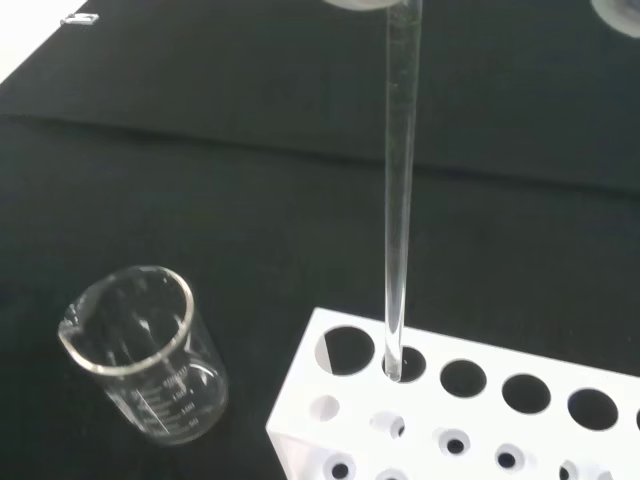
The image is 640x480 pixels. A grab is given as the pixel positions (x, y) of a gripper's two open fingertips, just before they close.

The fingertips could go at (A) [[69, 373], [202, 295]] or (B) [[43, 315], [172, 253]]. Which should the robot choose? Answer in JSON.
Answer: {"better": "A", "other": "misses"}

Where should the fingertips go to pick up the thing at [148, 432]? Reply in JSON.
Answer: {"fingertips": [[69, 389], [213, 301]]}

